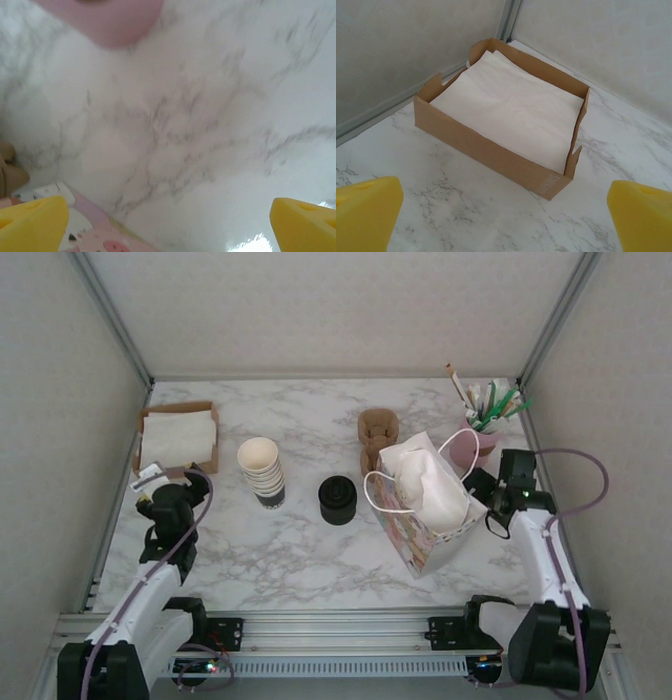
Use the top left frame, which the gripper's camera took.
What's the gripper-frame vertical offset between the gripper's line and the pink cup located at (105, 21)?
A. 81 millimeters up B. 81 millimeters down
A. 81 millimeters up
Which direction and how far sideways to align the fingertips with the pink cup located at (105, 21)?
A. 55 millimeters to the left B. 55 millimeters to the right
A. 55 millimeters to the left
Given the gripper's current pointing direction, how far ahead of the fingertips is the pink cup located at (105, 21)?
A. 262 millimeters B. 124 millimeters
B. 124 millimeters
